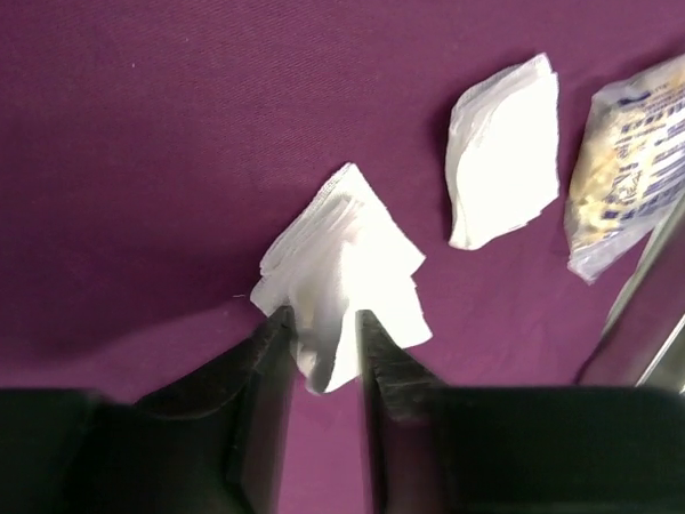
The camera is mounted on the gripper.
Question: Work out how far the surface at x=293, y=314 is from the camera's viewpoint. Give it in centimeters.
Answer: 14.2 centimetres

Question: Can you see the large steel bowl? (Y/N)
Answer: N

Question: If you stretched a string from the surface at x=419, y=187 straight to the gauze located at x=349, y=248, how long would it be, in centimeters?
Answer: 5.0 centimetres

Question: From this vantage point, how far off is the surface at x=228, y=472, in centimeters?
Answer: 6.6 centimetres

